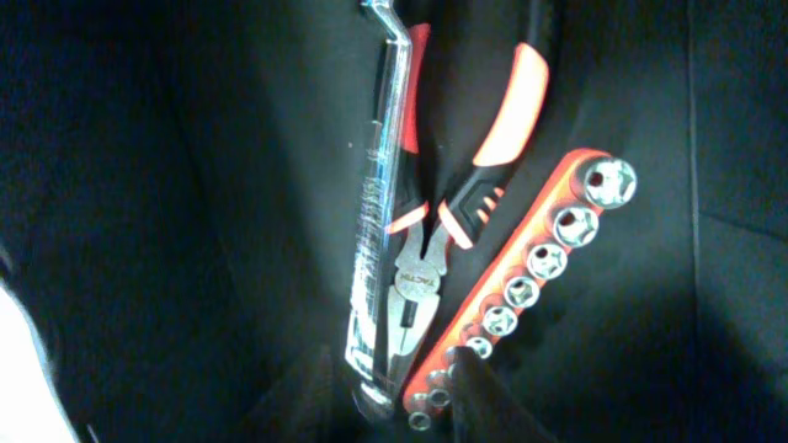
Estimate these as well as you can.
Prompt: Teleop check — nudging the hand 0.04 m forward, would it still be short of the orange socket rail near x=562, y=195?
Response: yes

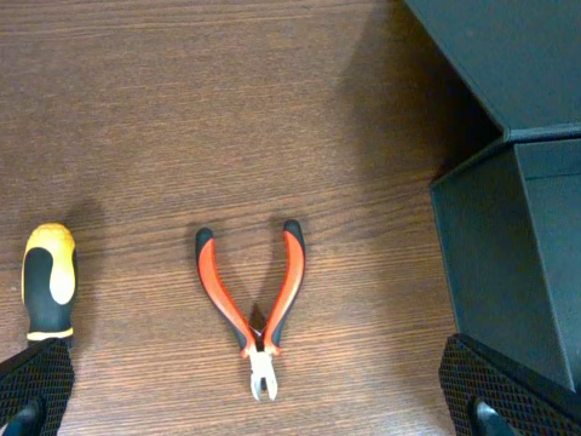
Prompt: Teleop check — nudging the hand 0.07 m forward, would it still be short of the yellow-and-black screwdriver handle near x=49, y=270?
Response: yes

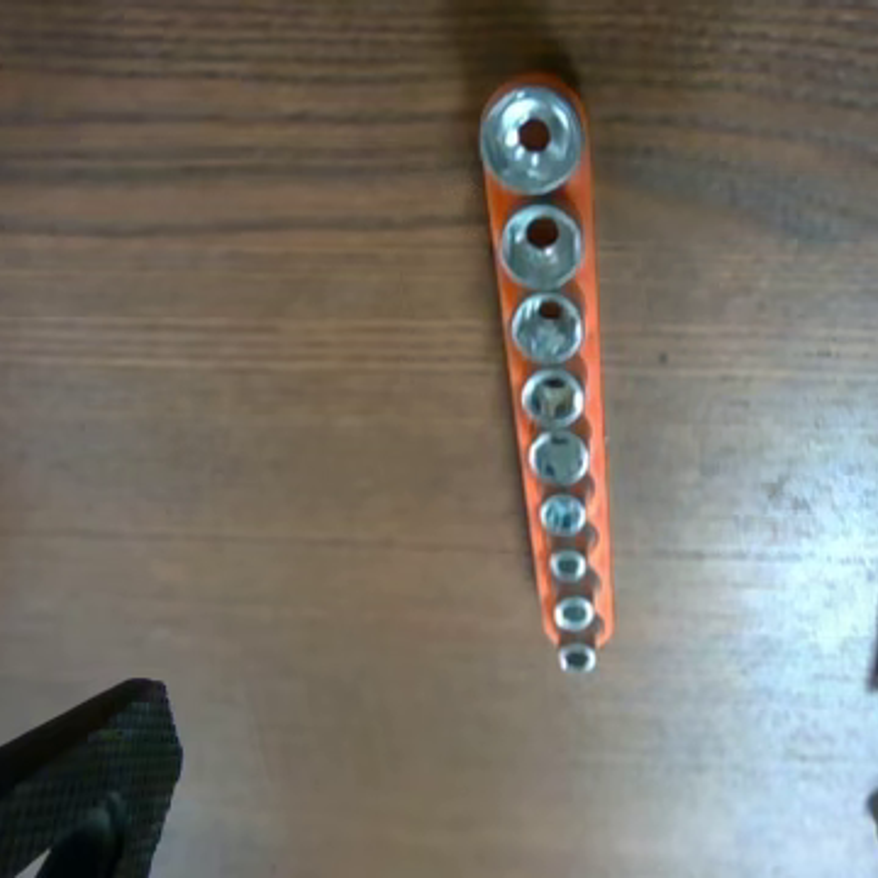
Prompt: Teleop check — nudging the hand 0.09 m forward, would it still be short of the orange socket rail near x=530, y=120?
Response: no

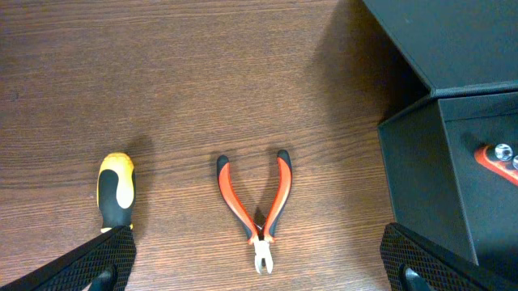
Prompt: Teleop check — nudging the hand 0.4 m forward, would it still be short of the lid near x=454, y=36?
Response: no

